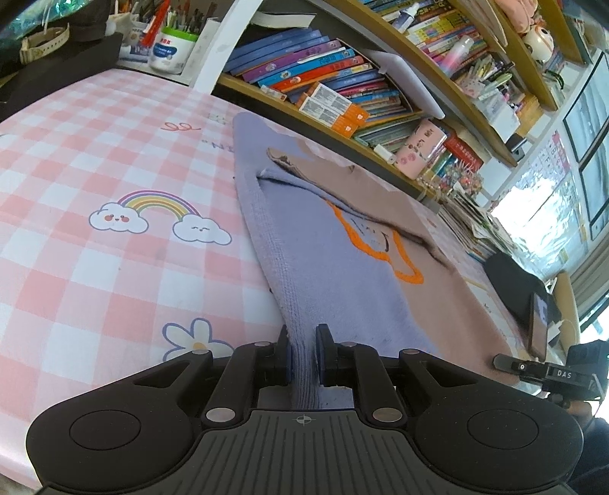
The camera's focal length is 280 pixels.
**what depth is the spot at (139, 332) at
A rough figure will do.**
12 centimetres

**distance camera the spot at (529, 121)
A rough figure will do.**
66 centimetres

**Which sits in front relative to the camera, the spot at (242, 409) or the spot at (285, 118)?**
the spot at (242, 409)

**Please report the distance between the lens and the spot at (428, 404). A rough figure will do.**
6 centimetres

